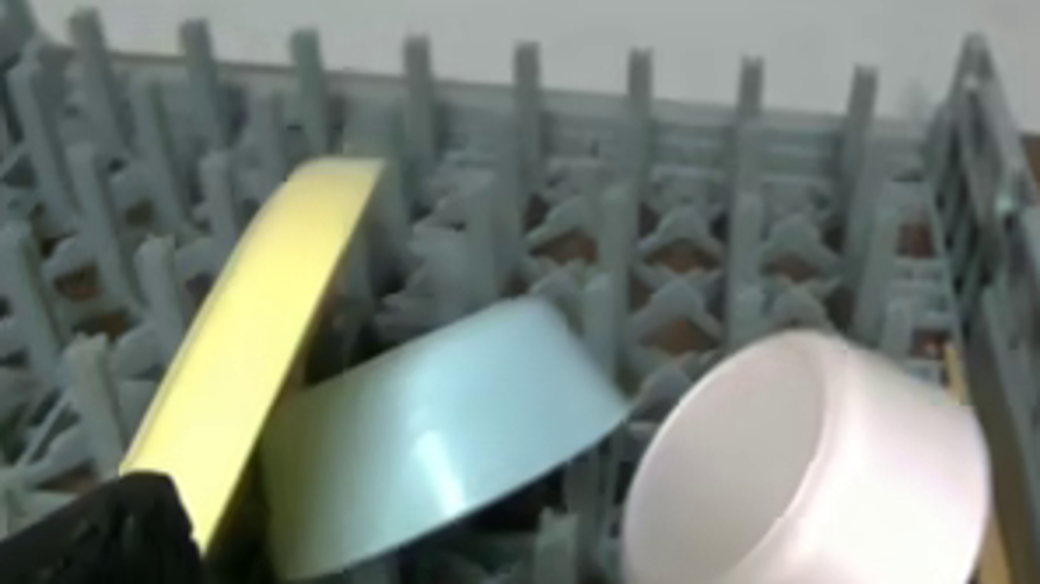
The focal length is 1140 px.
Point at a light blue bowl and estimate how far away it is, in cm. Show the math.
Position in the image: (456, 417)
Edge pixels: (271, 506), (592, 358)
Span in pixels = sqrt((592 - 271)**2 + (506 - 358)**2) = 353 px
Physical span ~ 10.1 cm
Depth = focal length * physical span / span in pixels = 1140 * 10.1 / 353 = 32.6 cm
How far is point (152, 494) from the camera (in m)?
0.094
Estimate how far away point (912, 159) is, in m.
0.598
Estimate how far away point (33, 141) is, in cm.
51.8
